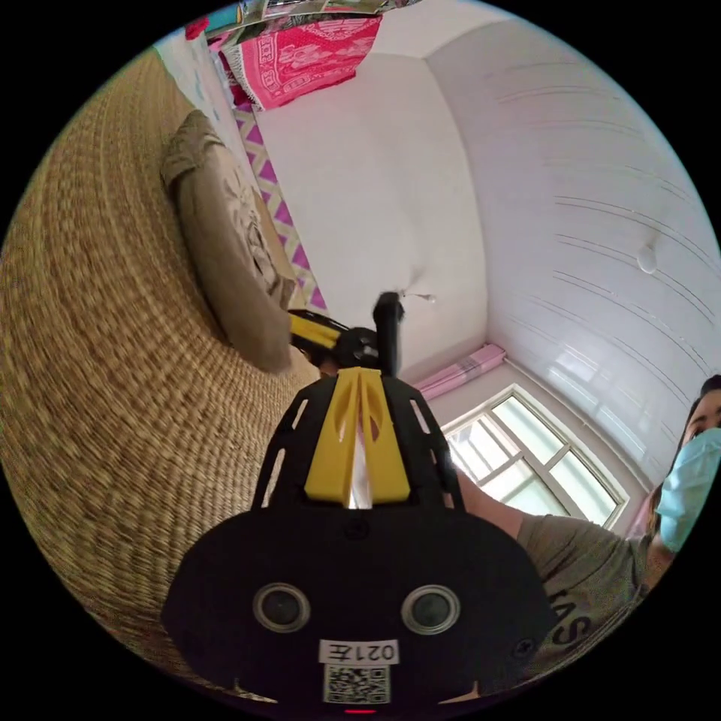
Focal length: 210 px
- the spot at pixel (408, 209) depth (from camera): 2.3 m.
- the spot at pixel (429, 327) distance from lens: 3.6 m.
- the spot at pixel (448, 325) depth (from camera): 3.7 m.
